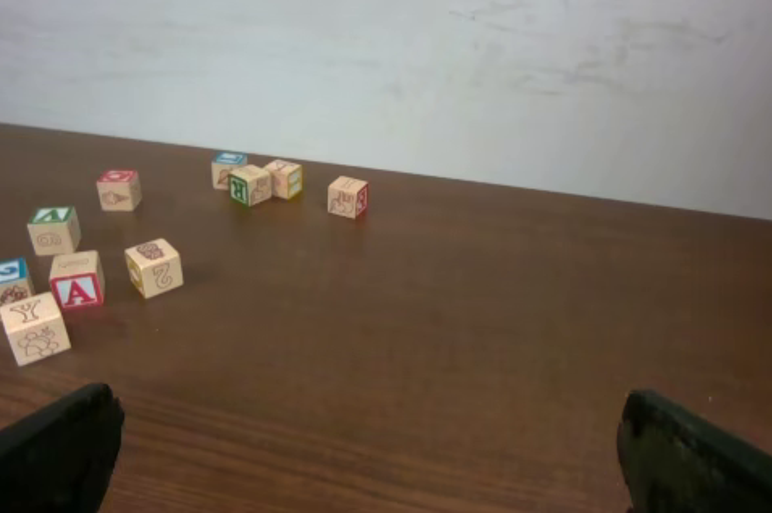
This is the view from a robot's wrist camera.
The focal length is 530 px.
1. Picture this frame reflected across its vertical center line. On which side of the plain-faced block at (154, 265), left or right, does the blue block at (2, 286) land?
right
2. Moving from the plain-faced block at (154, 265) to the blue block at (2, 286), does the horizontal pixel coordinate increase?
no
